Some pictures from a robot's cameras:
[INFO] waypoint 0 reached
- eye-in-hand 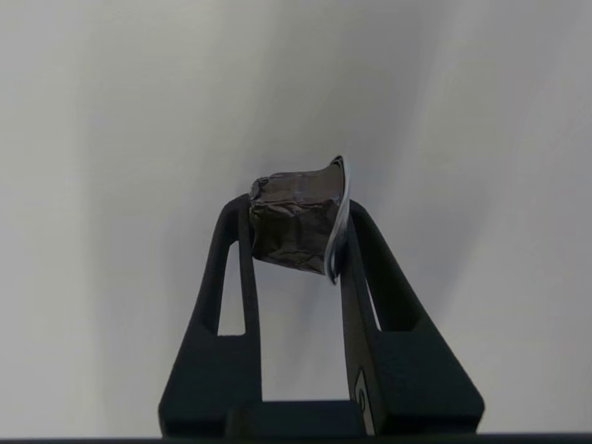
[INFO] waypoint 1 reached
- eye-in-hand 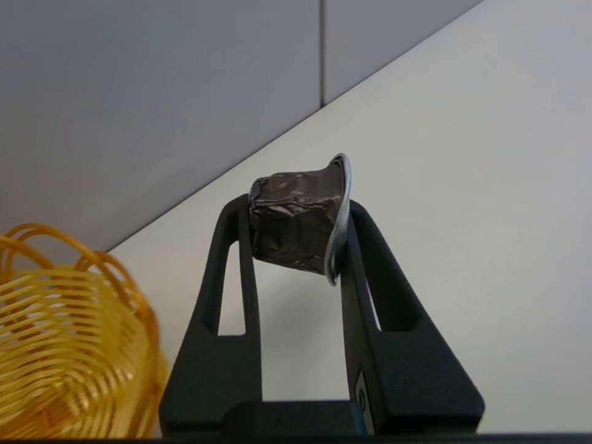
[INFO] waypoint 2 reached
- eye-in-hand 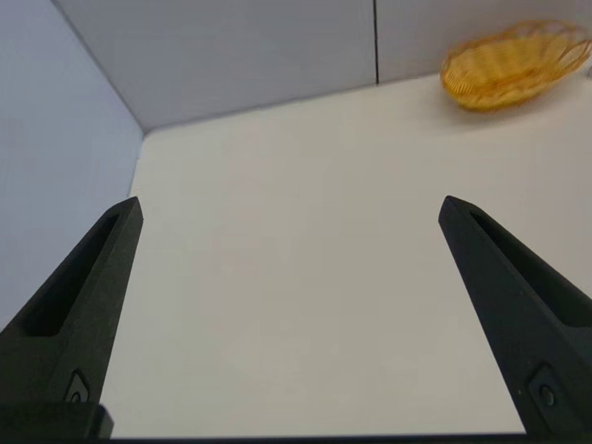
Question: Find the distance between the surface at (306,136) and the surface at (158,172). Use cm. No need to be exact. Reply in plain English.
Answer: The vector from the surface at (306,136) to the surface at (158,172) has a length of 24cm.

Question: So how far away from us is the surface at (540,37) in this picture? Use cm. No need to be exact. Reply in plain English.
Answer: Looking through the camera, the surface at (540,37) is about 57cm away.

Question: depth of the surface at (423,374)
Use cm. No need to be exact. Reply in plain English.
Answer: The surface at (423,374) appears at a camera distance of 39cm.

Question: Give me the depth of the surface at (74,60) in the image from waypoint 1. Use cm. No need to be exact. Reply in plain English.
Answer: The camera is separated from the surface at (74,60) in the image from waypoint 1 by 14cm.

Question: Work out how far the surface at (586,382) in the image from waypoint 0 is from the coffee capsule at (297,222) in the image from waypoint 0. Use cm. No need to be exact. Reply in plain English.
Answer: In the real scene, the surface at (586,382) in the image from waypoint 0 and the coffee capsule at (297,222) in the image from waypoint 0 are separated by 18cm, point to point.

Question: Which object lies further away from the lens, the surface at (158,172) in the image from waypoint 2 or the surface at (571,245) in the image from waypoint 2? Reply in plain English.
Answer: Looking at the surface at (158,172) in the image from waypoint 2 and the surface at (571,245) in the image from waypoint 2, the one further back is the surface at (158,172) in the image from waypoint 2.

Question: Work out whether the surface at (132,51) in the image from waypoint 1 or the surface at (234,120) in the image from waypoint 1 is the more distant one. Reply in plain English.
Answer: Of the surface at (132,51) in the image from waypoint 1 and the surface at (234,120) in the image from waypoint 1, the one sitting further away is the surface at (234,120) in the image from waypoint 1.

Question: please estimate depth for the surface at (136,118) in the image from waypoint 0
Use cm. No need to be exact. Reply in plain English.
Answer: The z-distance from the camera to the surface at (136,118) in the image from waypoint 0 is 13cm.

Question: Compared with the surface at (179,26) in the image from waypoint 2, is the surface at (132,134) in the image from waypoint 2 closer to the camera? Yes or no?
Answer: No

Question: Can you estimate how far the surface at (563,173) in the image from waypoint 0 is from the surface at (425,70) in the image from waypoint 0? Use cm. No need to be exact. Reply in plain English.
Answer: Going straight from the surface at (425,70) in the image from waypoint 0 to the surface at (563,173) in the image from waypoint 0 covers 6cm.

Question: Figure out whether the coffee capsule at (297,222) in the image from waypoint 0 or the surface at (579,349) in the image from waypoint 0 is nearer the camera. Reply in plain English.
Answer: From the camera's viewpoint, the closer of the surface at (579,349) in the image from waypoint 0 and the coffee capsule at (297,222) in the image from waypoint 0 is the coffee capsule at (297,222) in the image from waypoint 0.

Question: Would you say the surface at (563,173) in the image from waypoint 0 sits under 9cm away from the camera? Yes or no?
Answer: No

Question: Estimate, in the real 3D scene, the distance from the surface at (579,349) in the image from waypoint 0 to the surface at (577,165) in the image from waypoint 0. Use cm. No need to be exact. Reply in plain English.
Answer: The segment joining the surface at (579,349) in the image from waypoint 0 and the surface at (577,165) in the image from waypoint 0 has a length of 9cm.

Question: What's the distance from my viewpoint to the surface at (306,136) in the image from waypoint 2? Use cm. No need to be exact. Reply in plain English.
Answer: The camera is separated from the surface at (306,136) in the image from waypoint 2 by 61cm.

